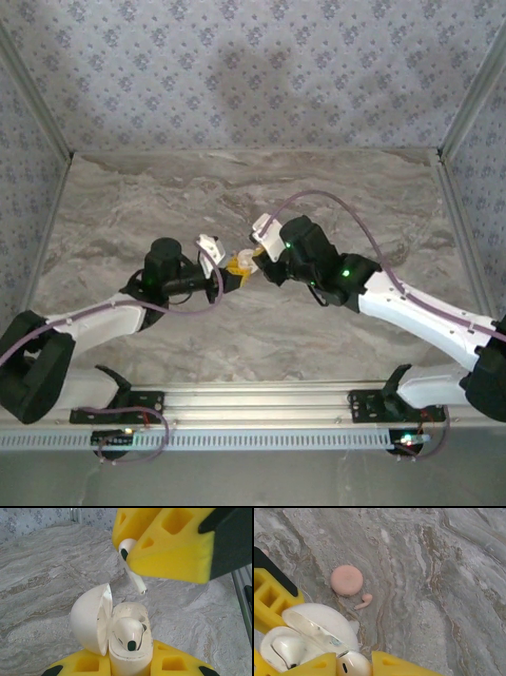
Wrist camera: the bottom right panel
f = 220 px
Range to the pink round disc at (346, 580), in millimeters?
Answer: Roughly 323 millimeters from the viewpoint.
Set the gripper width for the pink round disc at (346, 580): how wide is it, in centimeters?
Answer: It's about 4.8 centimeters across.
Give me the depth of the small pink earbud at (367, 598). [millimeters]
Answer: Close to 324 millimeters.
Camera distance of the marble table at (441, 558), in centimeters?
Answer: I'd estimate 38.8 centimeters.
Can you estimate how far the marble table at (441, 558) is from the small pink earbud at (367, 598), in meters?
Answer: approx 0.165 meters
